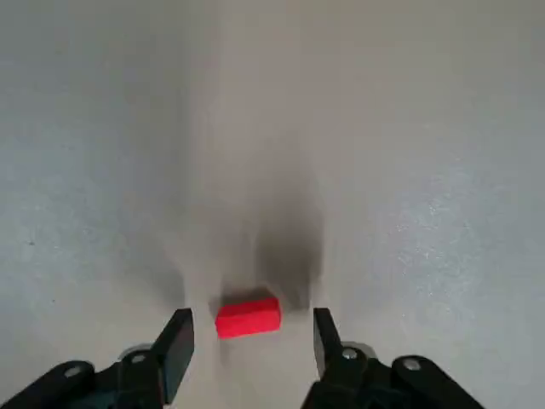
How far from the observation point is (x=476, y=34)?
0.140m

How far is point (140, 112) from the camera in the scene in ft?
0.503

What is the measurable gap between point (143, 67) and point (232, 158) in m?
0.057

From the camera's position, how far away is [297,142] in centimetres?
15.3

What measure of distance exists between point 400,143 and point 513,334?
0.114m

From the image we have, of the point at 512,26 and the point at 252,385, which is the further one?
the point at 252,385

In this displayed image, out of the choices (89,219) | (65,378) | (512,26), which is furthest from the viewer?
(89,219)

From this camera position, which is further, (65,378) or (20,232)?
(20,232)

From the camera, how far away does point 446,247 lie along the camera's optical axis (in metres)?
0.159

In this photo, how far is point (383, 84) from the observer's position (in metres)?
0.146

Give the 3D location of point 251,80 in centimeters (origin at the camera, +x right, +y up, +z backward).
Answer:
(-1.0, 5.7, -14.8)

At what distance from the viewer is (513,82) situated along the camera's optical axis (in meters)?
0.143

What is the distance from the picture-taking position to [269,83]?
14.8 centimetres

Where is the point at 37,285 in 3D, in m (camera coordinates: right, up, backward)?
(-0.124, -0.042, -0.173)

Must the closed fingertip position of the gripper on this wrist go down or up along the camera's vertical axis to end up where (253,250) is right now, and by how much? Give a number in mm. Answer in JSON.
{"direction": "up", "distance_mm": 33}

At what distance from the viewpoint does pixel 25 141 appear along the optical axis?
6.24 inches

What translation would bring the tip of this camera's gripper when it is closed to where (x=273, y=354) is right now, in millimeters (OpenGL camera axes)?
(9, -24, -18)

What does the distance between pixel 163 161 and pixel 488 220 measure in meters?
0.157

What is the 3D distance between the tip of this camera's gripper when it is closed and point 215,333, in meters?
0.031

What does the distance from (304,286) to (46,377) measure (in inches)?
4.27

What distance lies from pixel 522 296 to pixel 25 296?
255 mm

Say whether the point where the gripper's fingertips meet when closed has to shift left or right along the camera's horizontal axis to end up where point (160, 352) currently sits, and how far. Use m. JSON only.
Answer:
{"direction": "left", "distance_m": 0.030}

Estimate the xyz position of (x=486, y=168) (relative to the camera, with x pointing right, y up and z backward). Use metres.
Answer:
(0.098, 0.017, -0.151)

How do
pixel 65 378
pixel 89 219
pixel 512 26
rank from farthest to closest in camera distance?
pixel 89 219, pixel 512 26, pixel 65 378

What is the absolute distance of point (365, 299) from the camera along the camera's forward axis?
6.53 inches

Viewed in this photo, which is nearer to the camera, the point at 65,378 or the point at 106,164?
the point at 65,378

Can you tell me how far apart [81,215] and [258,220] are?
0.089 metres
